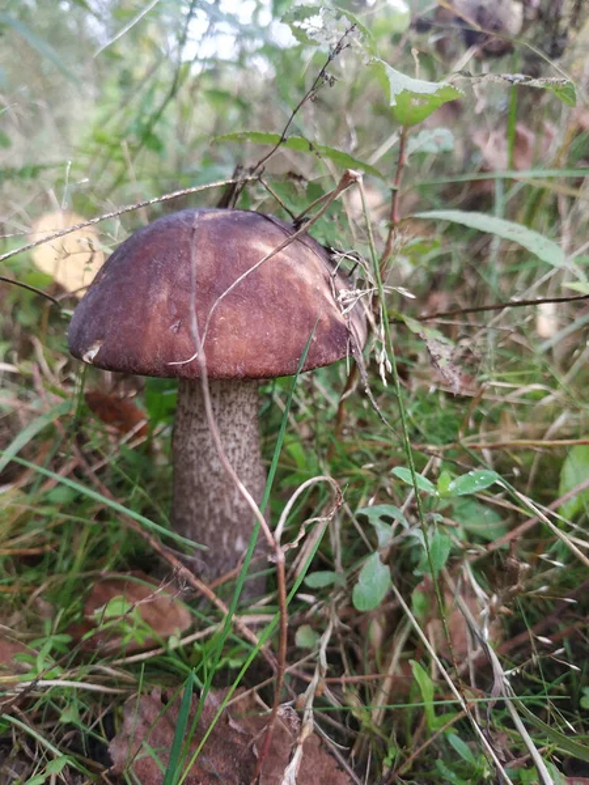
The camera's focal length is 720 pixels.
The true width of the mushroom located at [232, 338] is 90 mm.
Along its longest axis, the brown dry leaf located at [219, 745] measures 71 mm.
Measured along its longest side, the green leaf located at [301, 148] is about 60 mm.
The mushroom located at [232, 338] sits 208 mm from the camera.
